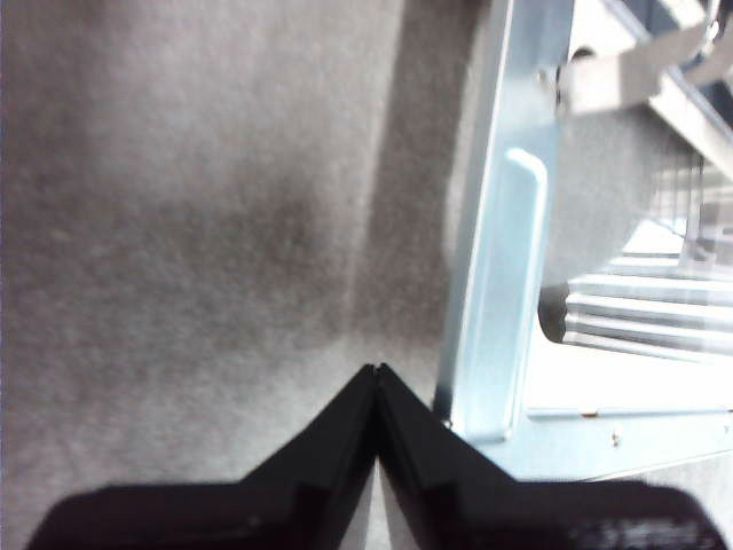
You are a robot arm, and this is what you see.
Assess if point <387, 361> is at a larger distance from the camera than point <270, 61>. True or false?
true
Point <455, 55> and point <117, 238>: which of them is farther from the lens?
point <455, 55>
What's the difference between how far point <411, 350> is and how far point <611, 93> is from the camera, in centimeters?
3.7
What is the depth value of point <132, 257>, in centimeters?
11.8
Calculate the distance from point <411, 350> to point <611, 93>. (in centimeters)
9.7
